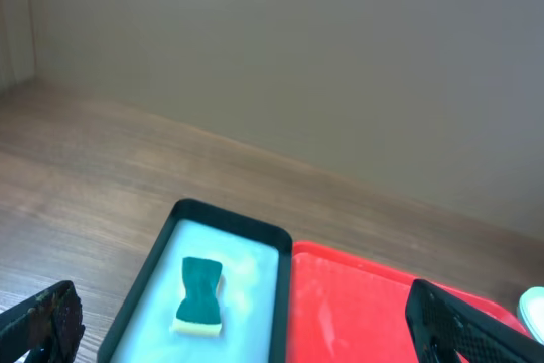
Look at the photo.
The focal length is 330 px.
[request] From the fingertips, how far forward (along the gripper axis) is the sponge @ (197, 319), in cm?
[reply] 19.6 cm
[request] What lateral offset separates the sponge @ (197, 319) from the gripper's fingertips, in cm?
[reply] Left: 5.3 cm
